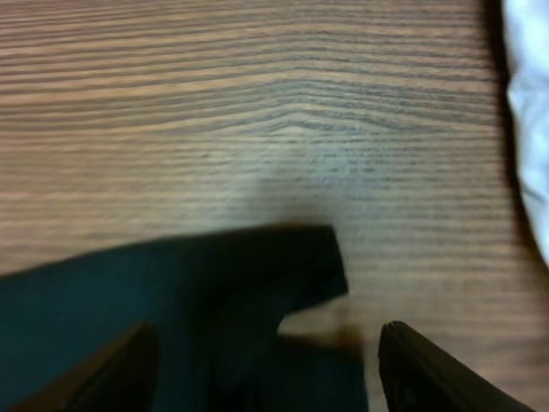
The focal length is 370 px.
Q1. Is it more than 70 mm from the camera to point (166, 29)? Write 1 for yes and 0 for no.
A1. 1

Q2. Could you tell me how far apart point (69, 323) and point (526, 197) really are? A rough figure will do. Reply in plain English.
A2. It comes to 183 mm.

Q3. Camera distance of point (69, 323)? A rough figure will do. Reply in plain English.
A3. Looks like 150 mm.

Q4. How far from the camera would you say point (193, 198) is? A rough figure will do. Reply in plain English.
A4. Maybe 152 mm.

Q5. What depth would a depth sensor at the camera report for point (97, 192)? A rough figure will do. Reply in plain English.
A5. The camera is 155 mm from point (97, 192).

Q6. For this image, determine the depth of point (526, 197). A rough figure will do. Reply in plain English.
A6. Around 134 mm.

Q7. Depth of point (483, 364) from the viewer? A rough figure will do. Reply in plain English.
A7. It's about 143 mm away.

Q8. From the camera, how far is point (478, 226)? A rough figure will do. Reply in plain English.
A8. I'd say 145 mm.

